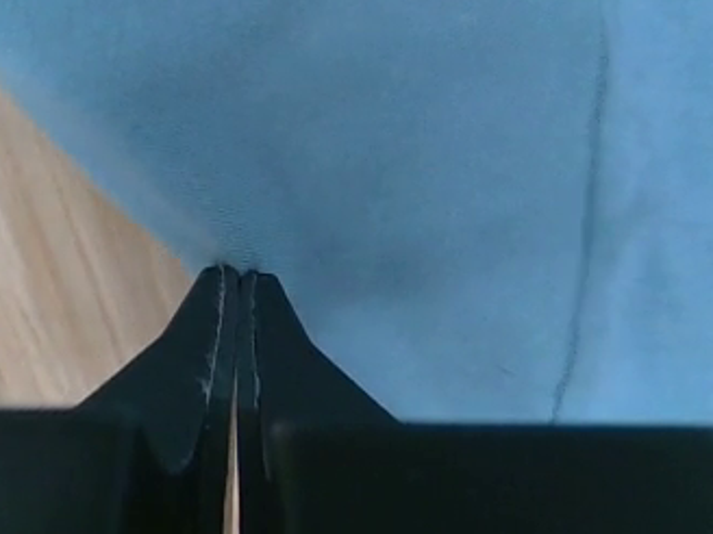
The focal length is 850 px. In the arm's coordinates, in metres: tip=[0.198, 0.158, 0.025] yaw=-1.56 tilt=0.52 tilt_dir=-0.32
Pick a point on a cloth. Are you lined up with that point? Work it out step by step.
Cloth: pixel (494, 5)
Spot straight below the gripper: (227, 262)
Error right in the picture ≈ 0.048 m
Error up in the picture ≈ 0.046 m
Picture right, in the arm's axes = (cos(yaw), sin(yaw)) = (cos(-1.56), sin(-1.56)) = (0.011, -1.000)
Picture up, in the arm's axes = (-sin(yaw), cos(yaw)) = (1.000, 0.011)
Move = error right × picture right + error up × picture up = 0.048 × (0.011, -1.000) + 0.046 × (1.000, 0.011) = (0.047, -0.047) m
Target = tip + move = (0.198, 0.158) + (0.047, -0.047) = (0.245, 0.111) m
Distance to move = √(0.047² + (-0.047)²) = 0.066 m
Lined up (within 0.02 m)? 0.066 ≥ 0.02, so no
